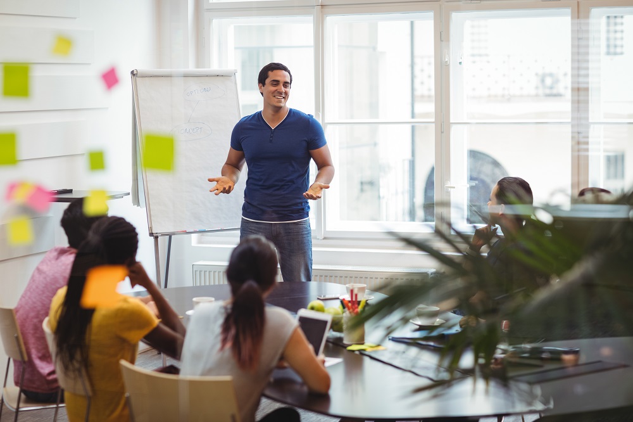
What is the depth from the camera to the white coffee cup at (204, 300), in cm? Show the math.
Edge pixels: (193, 305), (214, 298)
True span across the line of sight: about 6.0 cm
Apparent span = sqrt((214 - 193)^2 + (305 - 298)^2) = 22 px
Focal length: about 1410 px
Depth = focal length * true span / apparent span = 1410 * 6.0 / 22 = 384.5 cm
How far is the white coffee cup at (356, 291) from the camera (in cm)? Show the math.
Edge pixels: (346, 289), (366, 289)
True span across the line of sight: about 8.3 cm
Apparent span = 366 - 346 = 20 px
Depth = focal length * true span / apparent span = 1410 * 8.3 / 20 = 585.2 cm
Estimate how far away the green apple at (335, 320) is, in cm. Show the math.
Edge pixels: (334, 307), (334, 331)
True span across the line of sight: about 9.2 cm
Apparent span = 331 - 307 = 24 px
Depth = focal length * true span / apparent span = 1410 * 9.2 / 24 = 540.5 cm
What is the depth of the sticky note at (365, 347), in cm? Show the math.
Edge pixels: (346, 347), (385, 347)
True span across the line of sight: about 14.6 cm
Apparent span = 385 - 346 = 39 px
Depth = focal length * true span / apparent span = 1410 * 14.6 / 39 = 527.8 cm
